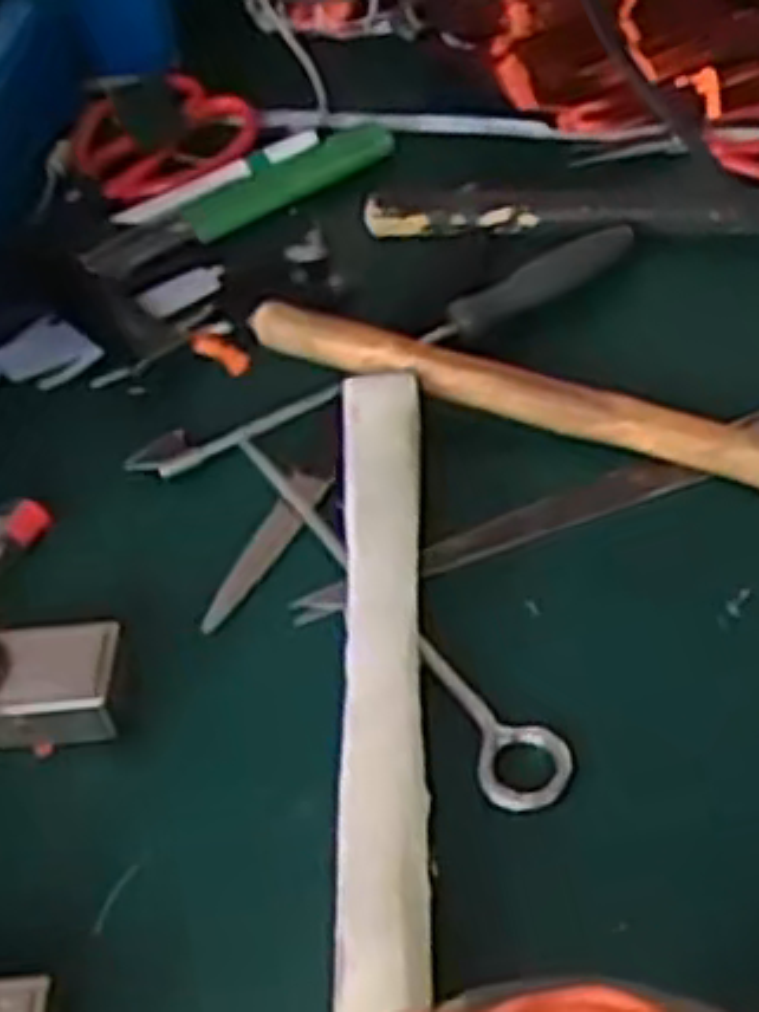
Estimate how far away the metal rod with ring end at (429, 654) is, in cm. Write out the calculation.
Edge pixels: (236, 444), (573, 769)
True span across the view ≈ 18.9 cm
Span in the image = √((573 − 236)² + (769 − 444)²) = 468 px
Focal length ≈ 1390 px
Depth = focal length × true span ÷ span in the image = 1390 × 18.9 ÷ 468 = 56.1 cm
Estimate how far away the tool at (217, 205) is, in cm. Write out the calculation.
Edge pixels: (89, 270), (390, 131)
True span across the view ≈ 17.1 cm
Span in the image = √((390 − 89)² + (270 − 131)²) = 332 px
Depth = focal length × true span ÷ span in the image = 1390 × 17.1 ÷ 332 = 71.6 cm
